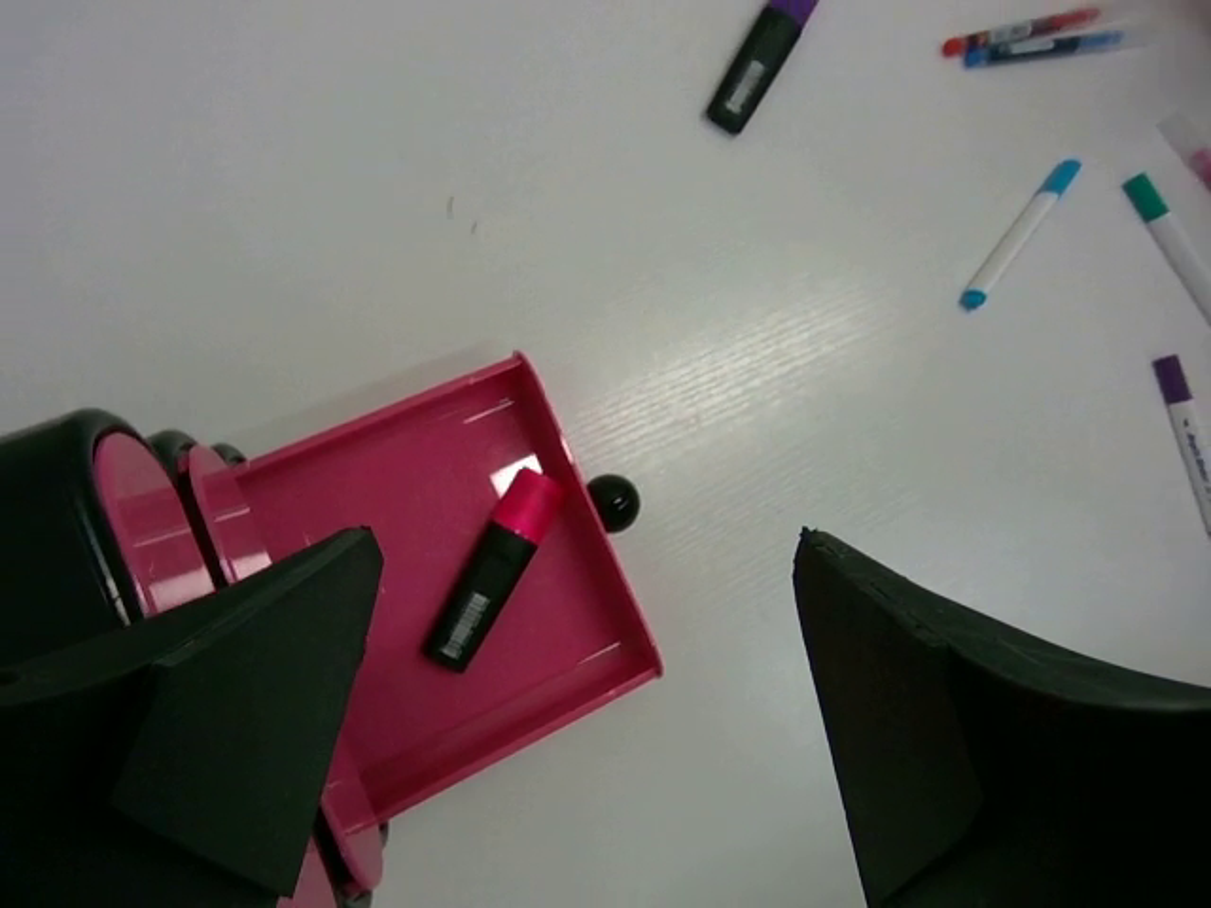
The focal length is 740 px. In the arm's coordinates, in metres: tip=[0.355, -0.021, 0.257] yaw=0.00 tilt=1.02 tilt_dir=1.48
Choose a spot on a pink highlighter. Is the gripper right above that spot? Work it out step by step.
Pink highlighter: at (526, 509)
Where the gripper would land: (535, 557)
Offset right in the picture ≈ -0.005 m
Offset up in the picture ≈ 0.024 m
Picture right, in the arm's axes = (cos(yaw), sin(yaw)) = (cos(0.00), sin(0.00)) = (1.000, 0.000)
Picture up, in the arm's axes = (-sin(yaw), cos(yaw)) = (0.000, 1.000)
Move = offset right × picture right + offset up × picture up = -0.005 × (1.000, 0.000) + 0.024 × (0.000, 1.000) = (-0.005, 0.024) m
Goal = tip + move = (0.355, -0.021) + (-0.005, 0.024) = (0.350, 0.003) m
Distance to move = √((-0.005)² + 0.024²) = 0.025 m
Lined up (within 0.02 m)? 0.025 ≥ 0.02, so no
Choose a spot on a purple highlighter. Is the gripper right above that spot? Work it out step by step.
Purple highlighter: at (771, 38)
Where the gripper would land: (535, 557)
Offset right in the picture ≈ 0.134 m
Offset up in the picture ≈ 0.295 m
Picture right, in the arm's axes = (cos(yaw), sin(yaw)) = (cos(0.00), sin(0.00)) = (1.000, 0.000)
Picture up, in the arm's axes = (-sin(yaw), cos(yaw)) = (0.000, 1.000)
Move = offset right × picture right + offset up × picture up = 0.134 × (1.000, 0.000) + 0.295 × (0.000, 1.000) = (0.134, 0.295) m
Goal = tip + move = (0.355, -0.021) + (0.134, 0.295) = (0.489, 0.274) m
Distance to move = √(0.134² + 0.295²) = 0.324 m
Lined up (within 0.02 m)? 0.324 ≥ 0.02, so no
